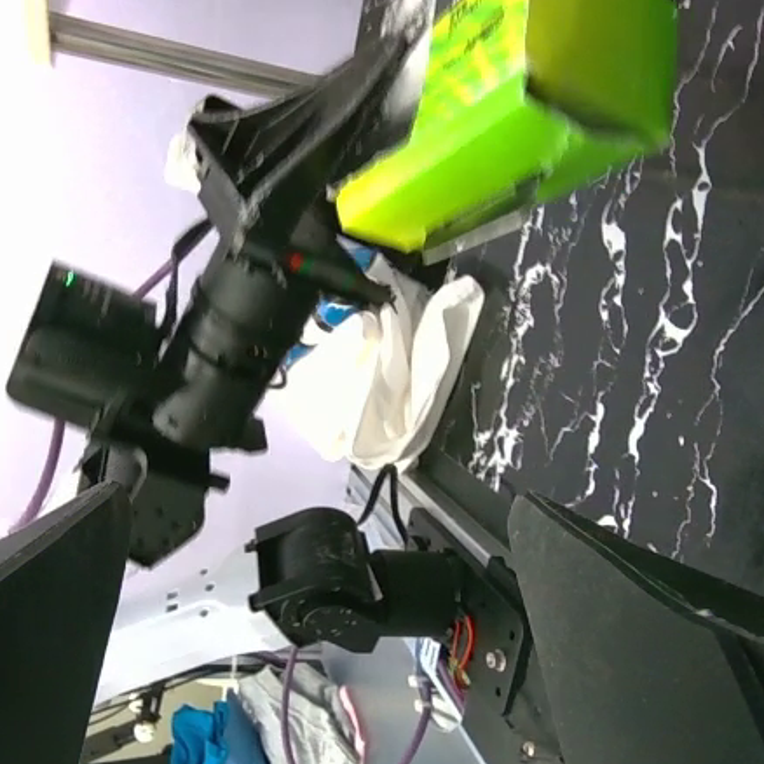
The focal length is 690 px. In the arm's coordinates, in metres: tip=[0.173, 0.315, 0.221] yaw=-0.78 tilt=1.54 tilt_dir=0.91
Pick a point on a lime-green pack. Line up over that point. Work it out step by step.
Lime-green pack: pixel (548, 89)
Where the gripper would land: right of the picture
Error right in the picture ≈ 0.052 m (as if seen from straight overhead; perspective puts the point's pixel left of the landing spot)
Error up in the picture ≈ 0.098 m
Picture right, in the arm's axes = (cos(yaw), sin(yaw)) = (cos(-0.78), sin(-0.78)) = (0.711, -0.703)
Picture up, in the arm's axes = (-sin(yaw), cos(yaw)) = (0.703, 0.711)
Move = error right × picture right + error up × picture up = 0.052 × (0.711, -0.703) + 0.098 × (0.703, 0.711) = (0.106, 0.033) m
New position = tip + move = (0.173, 0.315) + (0.106, 0.033) = (0.279, 0.348) m
Length of the move = √(0.106² + 0.033²) = 0.111 m
Already lined up (within 0.02 m)? 0.111 ≥ 0.02, so no
